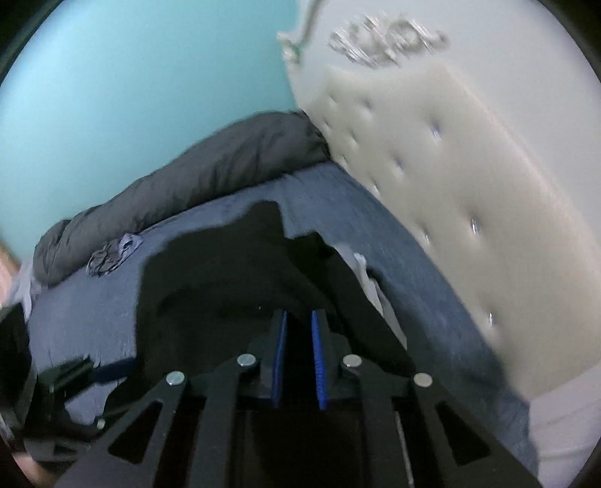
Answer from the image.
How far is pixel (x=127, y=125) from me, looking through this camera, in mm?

around 730 millimetres

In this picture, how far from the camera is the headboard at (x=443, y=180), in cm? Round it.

around 27 centimetres

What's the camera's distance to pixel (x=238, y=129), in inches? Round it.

around 28 inches

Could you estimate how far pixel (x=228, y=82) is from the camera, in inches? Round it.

around 29 inches

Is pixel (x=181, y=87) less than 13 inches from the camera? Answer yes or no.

no

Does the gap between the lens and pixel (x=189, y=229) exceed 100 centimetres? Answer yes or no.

no

